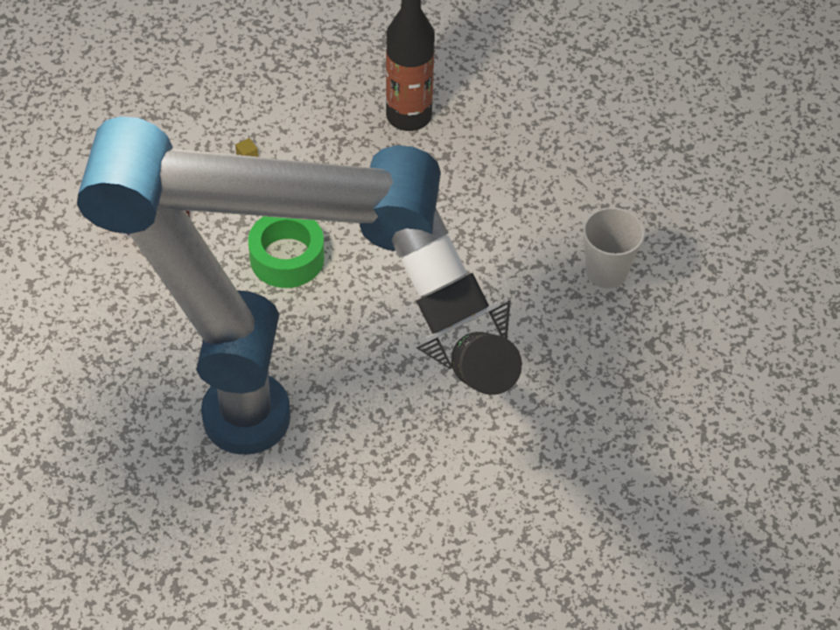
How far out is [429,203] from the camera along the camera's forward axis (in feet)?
7.819

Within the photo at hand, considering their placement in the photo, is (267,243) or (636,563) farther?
(267,243)

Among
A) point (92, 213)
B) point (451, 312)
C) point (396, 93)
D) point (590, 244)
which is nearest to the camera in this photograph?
point (92, 213)

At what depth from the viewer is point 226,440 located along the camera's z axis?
256.8 centimetres

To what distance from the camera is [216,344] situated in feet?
7.924

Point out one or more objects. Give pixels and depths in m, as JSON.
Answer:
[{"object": "block", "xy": [247, 148], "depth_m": 2.895}, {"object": "bottle", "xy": [486, 362], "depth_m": 2.278}]

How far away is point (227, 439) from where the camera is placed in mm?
2568

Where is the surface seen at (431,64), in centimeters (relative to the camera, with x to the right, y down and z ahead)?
(1.9, -39.5, 286.0)

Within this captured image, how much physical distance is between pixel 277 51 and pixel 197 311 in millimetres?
826

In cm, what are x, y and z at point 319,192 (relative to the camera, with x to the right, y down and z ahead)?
(-12.8, -15.6, 231.2)

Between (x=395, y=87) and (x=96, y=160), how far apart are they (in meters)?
0.813

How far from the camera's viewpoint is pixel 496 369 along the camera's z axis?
2.279 meters

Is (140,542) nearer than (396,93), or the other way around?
(140,542)

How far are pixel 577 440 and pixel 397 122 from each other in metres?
0.649

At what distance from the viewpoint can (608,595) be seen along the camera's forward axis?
8.112 feet

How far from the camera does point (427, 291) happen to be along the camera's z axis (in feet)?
7.866

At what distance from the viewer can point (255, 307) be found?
2.453m

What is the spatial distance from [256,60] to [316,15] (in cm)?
14.5
